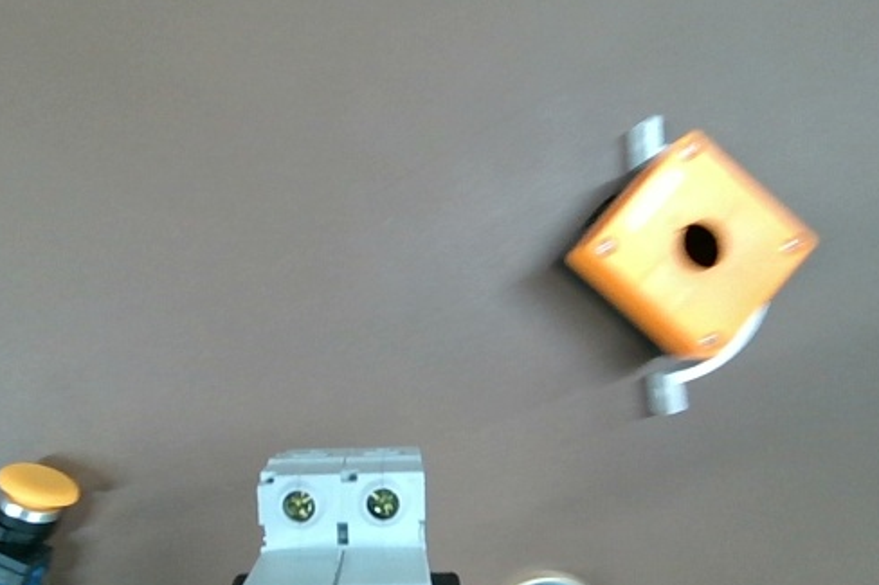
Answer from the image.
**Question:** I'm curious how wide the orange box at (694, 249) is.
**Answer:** ~8 cm

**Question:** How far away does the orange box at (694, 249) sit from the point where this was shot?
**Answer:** ~32 cm

